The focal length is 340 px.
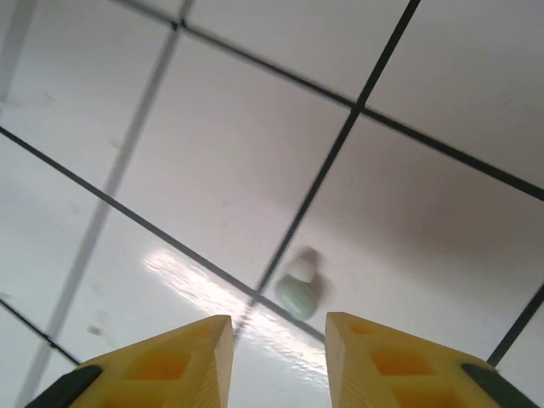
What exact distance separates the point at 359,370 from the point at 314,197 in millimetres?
99

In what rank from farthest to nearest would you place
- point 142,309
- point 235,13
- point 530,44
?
1. point 142,309
2. point 235,13
3. point 530,44

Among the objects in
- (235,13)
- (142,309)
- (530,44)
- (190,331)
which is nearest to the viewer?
(190,331)

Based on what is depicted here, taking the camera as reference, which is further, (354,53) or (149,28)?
(149,28)

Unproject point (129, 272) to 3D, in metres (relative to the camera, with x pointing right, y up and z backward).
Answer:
(-0.079, -0.036, -0.185)

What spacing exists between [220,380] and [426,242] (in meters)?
0.105

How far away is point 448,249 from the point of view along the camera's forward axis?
14.0cm

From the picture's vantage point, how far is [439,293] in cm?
14.2

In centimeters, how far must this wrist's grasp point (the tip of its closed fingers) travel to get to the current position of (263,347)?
8.1

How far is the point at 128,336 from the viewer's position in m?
0.188

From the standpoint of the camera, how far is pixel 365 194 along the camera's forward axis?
0.485ft

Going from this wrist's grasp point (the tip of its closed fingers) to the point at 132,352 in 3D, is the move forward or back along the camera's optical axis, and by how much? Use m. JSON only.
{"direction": "back", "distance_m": 0.024}

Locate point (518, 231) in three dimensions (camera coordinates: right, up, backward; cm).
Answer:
(9.8, -1.0, -13.2)

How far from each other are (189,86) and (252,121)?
1.52 inches

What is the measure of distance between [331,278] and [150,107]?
0.126 meters

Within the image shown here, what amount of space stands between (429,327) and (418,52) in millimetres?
117

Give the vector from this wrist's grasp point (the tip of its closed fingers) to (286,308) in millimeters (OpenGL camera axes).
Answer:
(5, -14, -66)

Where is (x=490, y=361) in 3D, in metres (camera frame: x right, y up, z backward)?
(0.089, -0.063, -0.135)

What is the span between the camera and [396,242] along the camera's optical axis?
145 millimetres

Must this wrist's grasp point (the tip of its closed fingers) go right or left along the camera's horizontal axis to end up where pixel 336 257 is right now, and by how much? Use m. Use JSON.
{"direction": "right", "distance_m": 0.027}

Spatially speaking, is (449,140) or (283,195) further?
(283,195)

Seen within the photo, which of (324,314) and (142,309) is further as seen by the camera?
(142,309)

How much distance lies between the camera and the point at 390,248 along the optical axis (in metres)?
0.146

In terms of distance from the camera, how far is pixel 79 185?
191mm

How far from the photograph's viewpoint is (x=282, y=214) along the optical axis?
159 millimetres

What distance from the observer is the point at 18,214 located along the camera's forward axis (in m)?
0.206
